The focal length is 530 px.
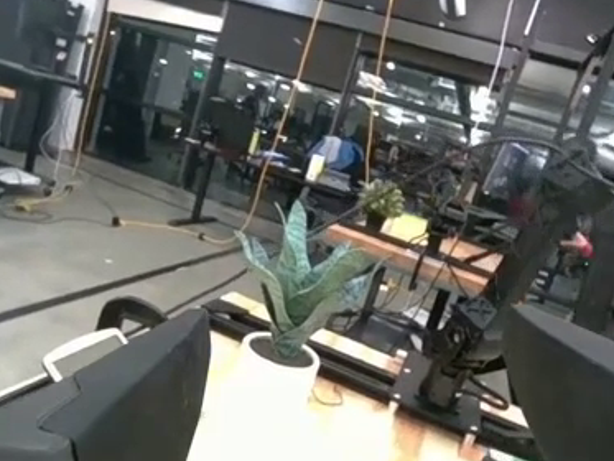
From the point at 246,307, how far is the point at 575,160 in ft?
1.818

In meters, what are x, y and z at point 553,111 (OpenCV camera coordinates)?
(1.977, -0.956, 4.273)

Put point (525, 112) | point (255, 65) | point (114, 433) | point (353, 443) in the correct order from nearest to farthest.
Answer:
point (114, 433) → point (353, 443) → point (525, 112) → point (255, 65)

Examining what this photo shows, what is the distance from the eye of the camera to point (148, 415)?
76 millimetres

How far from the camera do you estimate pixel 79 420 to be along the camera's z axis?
2.39 inches

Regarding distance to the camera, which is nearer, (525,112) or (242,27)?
(525,112)

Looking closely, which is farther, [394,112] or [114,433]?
[394,112]

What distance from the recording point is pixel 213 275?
4.126 metres

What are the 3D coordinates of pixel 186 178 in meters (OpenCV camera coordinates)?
(-1.151, -0.495, 5.113)

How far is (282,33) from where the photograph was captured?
471.1 cm

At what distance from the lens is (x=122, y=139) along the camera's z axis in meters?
5.171

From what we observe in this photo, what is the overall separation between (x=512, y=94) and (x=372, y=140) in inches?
46.79

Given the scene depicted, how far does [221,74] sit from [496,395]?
4.489 meters

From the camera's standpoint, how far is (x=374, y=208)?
8.347 ft

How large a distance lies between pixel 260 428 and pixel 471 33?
447.6 cm

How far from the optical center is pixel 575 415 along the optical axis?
8.2cm

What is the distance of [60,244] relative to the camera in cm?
384.0

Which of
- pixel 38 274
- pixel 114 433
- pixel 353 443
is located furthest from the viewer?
pixel 38 274

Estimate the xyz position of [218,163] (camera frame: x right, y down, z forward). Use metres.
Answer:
(-0.840, -0.628, 5.048)

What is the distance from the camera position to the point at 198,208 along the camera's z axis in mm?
5136

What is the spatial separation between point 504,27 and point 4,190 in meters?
4.329

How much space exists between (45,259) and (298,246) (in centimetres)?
331.9
